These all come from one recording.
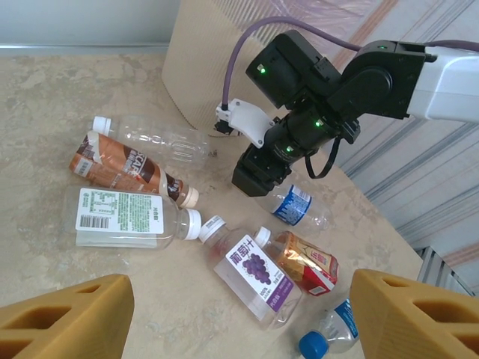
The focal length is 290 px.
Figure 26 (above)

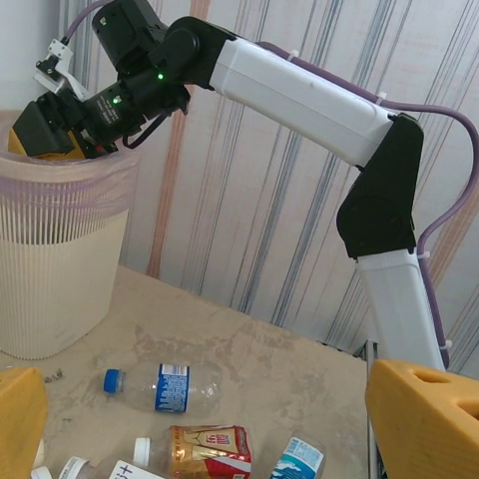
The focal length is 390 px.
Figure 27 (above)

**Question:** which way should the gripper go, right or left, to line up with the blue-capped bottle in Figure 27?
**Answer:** left

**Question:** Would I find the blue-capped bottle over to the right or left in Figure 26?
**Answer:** right

